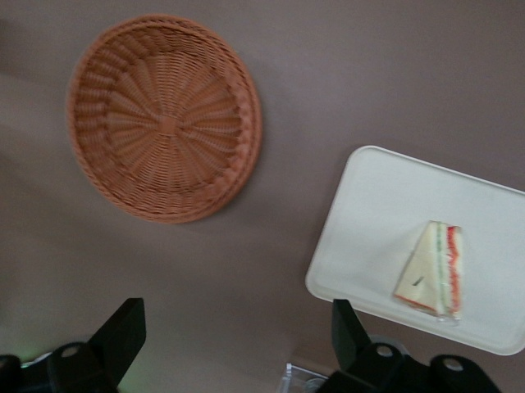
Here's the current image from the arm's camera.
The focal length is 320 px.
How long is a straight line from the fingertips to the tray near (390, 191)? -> 40.0 centimetres
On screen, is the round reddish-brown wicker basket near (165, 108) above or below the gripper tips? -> above
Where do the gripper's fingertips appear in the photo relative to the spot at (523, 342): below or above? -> above
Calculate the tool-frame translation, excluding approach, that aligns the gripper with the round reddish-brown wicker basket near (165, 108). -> 14.1 centimetres left and 13.9 centimetres up
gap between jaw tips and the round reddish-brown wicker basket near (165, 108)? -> 41.0 centimetres
